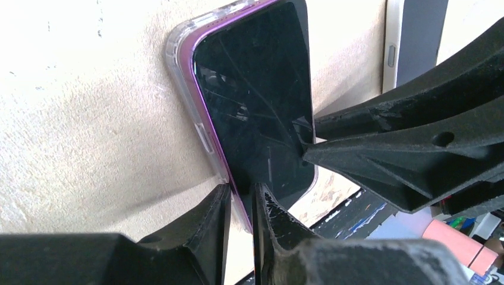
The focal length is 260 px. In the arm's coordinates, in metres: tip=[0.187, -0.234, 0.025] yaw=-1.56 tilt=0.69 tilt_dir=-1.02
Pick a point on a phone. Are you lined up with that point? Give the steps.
Phone: pixel (236, 54)
Going straight down, the gripper lands at: (239, 185)
Error right in the image ~ -0.003 m
Error up in the image ~ 0.074 m
Image right, in the arm's axes = (cos(yaw), sin(yaw)) = (cos(-1.56), sin(-1.56)) = (0.011, -1.000)
Image up, in the arm's axes = (-sin(yaw), cos(yaw)) = (1.000, 0.011)
Move = error right * image right + error up * image up = -0.003 * (0.011, -1.000) + 0.074 * (1.000, 0.011) = (0.074, 0.004) m
New position = tip + move = (0.187, -0.234) + (0.074, 0.004) = (0.261, -0.230) m
Distance to move = sqrt(0.074**2 + 0.004**2) = 0.074 m
Lined up (within 0.02 m)? 0.074 >= 0.02, so no
